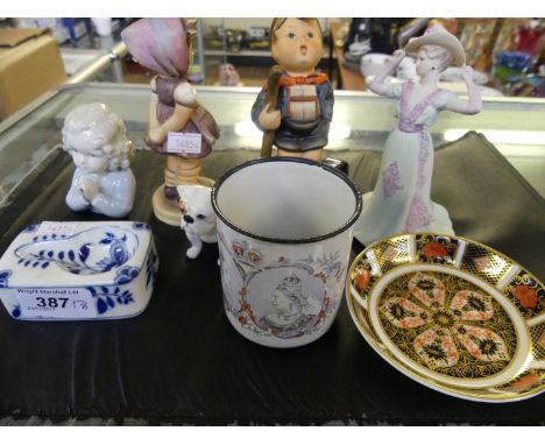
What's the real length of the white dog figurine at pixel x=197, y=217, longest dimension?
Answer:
2 inches.
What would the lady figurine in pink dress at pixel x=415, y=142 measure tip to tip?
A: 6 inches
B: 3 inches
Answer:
A: 6 inches
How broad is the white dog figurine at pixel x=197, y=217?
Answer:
1 inch.
